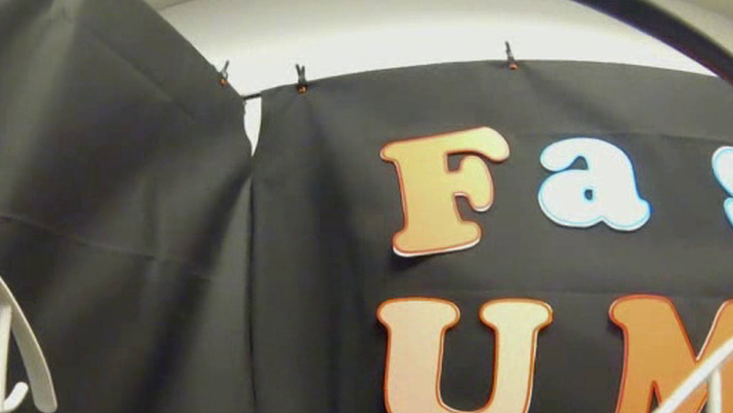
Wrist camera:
farther from camera: point (129,141) than point (20,64)?
Options: Yes | No
Answer: Yes
farther from camera: point (228,14) than point (229,165)?
Options: No | Yes
Answer: Yes
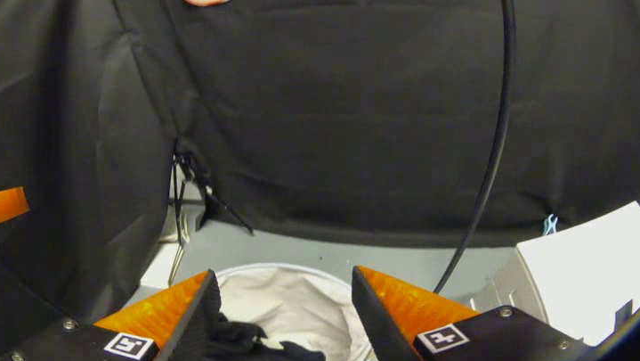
farther from camera: point (355,182) than point (460,36)?
Options: No | Yes
Answer: Yes
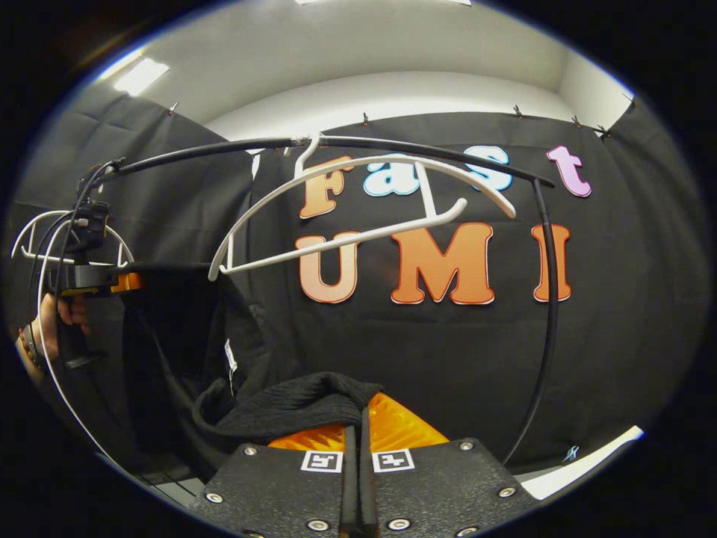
farther from camera: the black rail located at (409,148) than point (344,271)?
Options: Yes | No
Answer: No
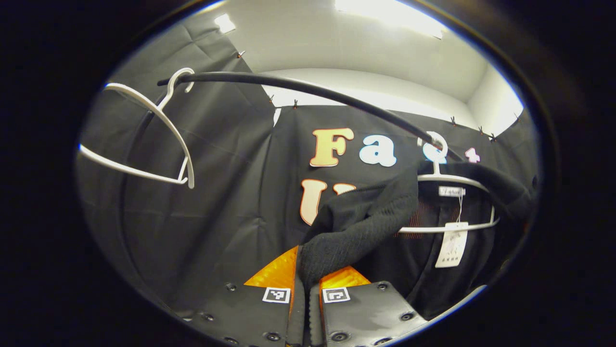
farther from camera: the black rail located at (308,89) than point (186,133)?
Options: No | Yes
Answer: No
